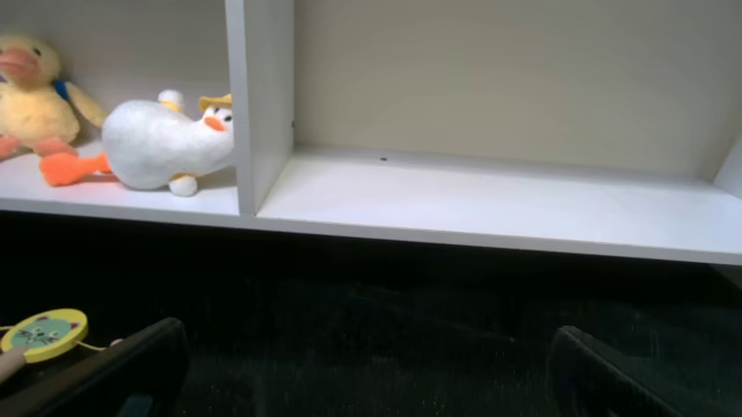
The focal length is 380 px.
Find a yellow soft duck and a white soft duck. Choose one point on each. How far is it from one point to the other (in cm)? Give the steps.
Yellow soft duck: pixel (39, 125), depth ≈ 41.3 cm
White soft duck: pixel (164, 148), depth ≈ 34.7 cm
Difference in the image plane ≈ 17.8 cm
Depth difference = 41.3 - 34.7 = 6.6 cm
Distance = sqrt(difference in the image plane^2 + depth difference^2) = sqrt(17.8^2 + 6.6^2) = 19.0 cm
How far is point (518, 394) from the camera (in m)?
0.313
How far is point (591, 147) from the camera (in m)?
0.512
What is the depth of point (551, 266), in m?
0.464
